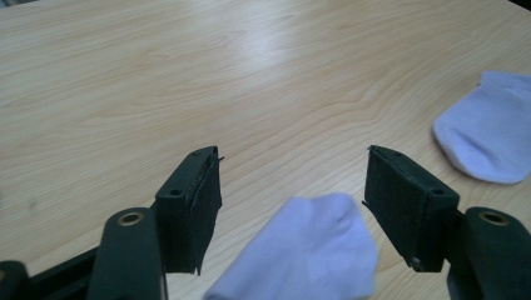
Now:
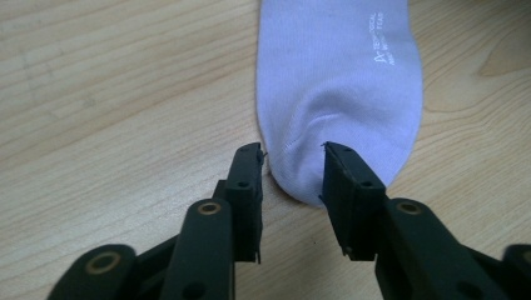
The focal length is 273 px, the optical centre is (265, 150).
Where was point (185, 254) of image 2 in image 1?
on the gripper
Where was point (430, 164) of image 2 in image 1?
out of view
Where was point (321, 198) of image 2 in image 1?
on the gripper
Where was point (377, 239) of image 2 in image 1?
on the gripper
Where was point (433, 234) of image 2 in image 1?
on the gripper
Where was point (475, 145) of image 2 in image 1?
out of view
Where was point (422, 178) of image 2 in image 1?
out of view
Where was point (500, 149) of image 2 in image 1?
out of view
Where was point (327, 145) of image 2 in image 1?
on the gripper
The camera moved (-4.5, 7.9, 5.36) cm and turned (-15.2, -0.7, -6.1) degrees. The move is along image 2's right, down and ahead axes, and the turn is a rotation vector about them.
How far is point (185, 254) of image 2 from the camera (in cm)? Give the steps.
Same point in image 1: it moves with the camera, so can't triangulate
Depth by eye ~ 5.5 cm
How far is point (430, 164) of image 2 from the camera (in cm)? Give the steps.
Same point in image 1: out of view, so can't triangulate
Depth by eye ~ 12.7 cm
